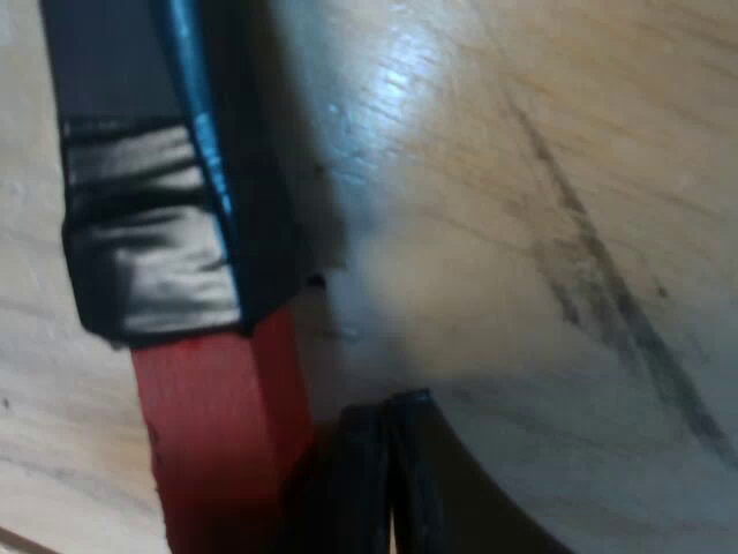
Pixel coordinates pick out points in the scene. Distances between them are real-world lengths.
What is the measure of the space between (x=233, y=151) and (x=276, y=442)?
0.040 m

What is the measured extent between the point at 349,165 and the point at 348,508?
51 mm

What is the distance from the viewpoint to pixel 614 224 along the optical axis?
10.2 centimetres

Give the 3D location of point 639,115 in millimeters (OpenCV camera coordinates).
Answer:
(35, -24, 97)

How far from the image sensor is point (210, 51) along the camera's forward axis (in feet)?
0.278

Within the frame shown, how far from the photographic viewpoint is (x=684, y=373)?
10.7 cm

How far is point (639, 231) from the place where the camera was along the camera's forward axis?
10.2 centimetres

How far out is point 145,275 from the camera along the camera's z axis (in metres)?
0.090

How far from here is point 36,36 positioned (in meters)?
0.109

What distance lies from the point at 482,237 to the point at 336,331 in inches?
1.13

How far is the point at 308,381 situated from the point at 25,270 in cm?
5.3

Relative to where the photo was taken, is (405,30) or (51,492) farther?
(51,492)

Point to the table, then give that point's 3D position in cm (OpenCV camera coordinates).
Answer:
(554, 173), at (2.5, -1.7, 10.1)

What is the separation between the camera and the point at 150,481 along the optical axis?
0.133 metres

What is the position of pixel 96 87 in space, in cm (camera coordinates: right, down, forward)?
(-3.3, -2.4, 8.4)

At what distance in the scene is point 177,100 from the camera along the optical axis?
83mm

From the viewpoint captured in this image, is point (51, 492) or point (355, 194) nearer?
point (355, 194)
